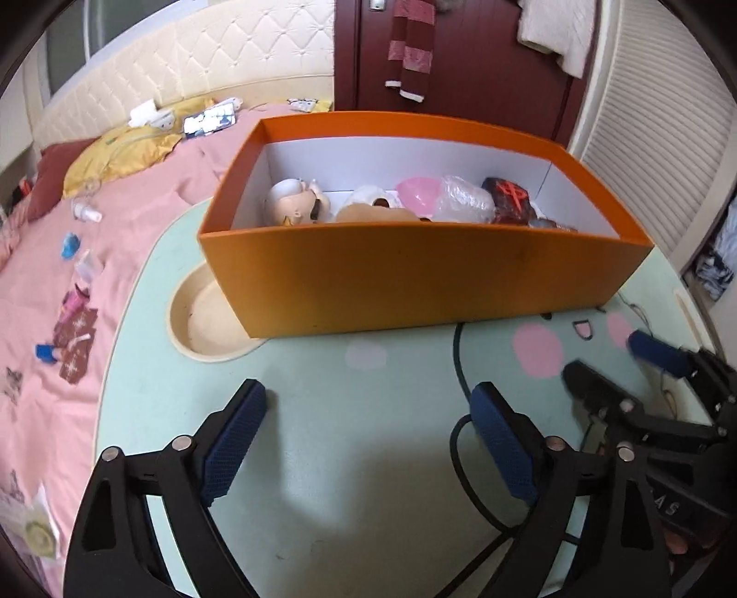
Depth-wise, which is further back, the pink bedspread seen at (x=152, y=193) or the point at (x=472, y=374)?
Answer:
the pink bedspread seen at (x=152, y=193)
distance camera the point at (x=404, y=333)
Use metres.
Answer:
0.140 metres
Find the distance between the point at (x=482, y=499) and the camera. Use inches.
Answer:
3.7 inches
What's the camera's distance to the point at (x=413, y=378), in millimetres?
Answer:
127 millimetres
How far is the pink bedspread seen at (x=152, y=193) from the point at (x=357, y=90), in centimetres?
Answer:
63.2 centimetres
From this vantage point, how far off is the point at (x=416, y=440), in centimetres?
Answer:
11.0 centimetres
